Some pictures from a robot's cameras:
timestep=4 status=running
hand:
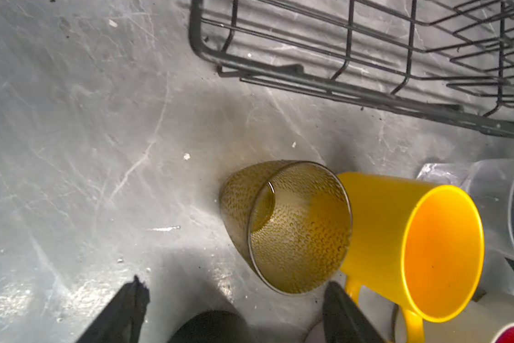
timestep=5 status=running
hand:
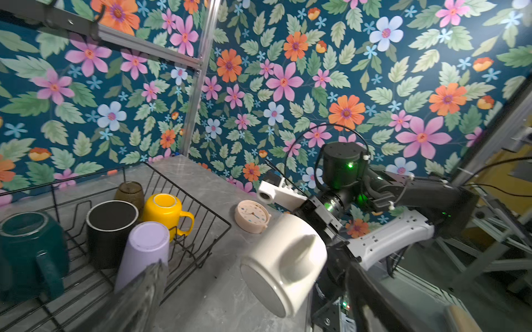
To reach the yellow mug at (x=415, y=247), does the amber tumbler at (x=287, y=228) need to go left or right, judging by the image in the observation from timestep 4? right
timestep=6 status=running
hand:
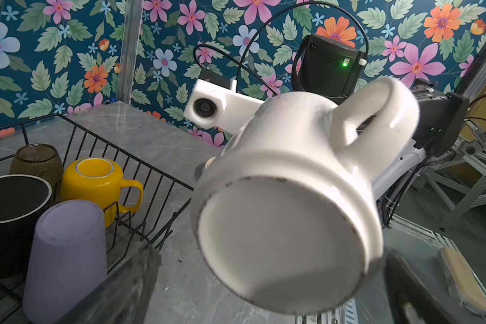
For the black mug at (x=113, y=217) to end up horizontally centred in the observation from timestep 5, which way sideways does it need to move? right
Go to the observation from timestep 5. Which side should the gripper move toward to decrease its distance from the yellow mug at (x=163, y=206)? left
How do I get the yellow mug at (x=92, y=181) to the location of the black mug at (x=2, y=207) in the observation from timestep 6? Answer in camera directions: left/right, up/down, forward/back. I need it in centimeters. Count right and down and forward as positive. (-5.3, 1.5, -7.5)
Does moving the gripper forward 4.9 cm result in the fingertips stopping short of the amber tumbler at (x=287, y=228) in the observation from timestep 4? Yes.
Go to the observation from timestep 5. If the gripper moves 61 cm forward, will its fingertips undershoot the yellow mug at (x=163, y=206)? No.
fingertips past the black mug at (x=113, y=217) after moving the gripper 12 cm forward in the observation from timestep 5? No.
